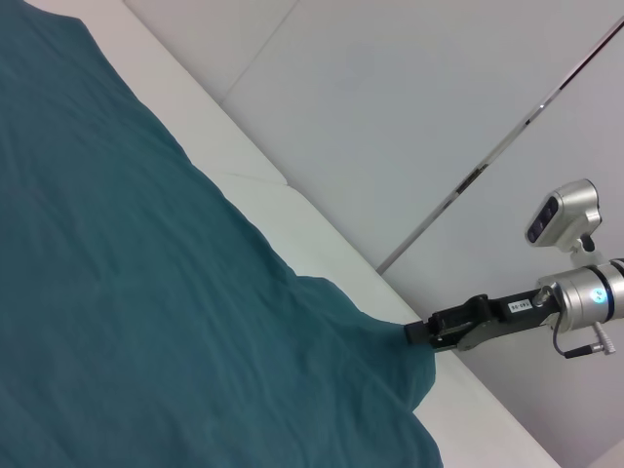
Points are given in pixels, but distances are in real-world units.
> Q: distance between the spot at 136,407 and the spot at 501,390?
Looks like 61.0 centimeters.
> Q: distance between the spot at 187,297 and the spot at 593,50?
Looks like 60.1 centimeters.
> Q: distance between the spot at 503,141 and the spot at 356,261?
Looks like 25.0 centimeters.
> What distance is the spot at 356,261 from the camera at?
About 81.3 centimeters from the camera.
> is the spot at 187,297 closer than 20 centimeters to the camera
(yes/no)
No
